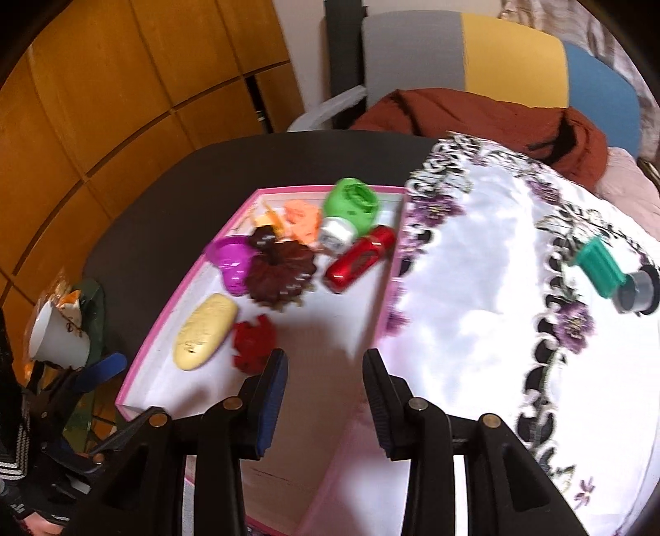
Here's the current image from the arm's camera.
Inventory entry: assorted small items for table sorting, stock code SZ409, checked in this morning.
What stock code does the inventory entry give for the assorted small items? Stock code SZ409
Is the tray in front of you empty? No, it has several small objects in it.
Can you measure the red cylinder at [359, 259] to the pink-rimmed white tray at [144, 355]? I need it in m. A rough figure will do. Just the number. 0.21
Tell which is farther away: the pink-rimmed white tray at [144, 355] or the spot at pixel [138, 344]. spot at pixel [138, 344]
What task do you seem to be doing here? You seem to be picking up or sorting small objects in and around a tray on a table.
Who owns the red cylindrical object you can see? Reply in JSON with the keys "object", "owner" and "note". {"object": "red cylindrical object", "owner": null, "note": "The photo can't show who owns it."}
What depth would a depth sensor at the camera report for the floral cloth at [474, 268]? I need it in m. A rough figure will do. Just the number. 0.20
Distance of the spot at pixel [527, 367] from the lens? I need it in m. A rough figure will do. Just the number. 0.14
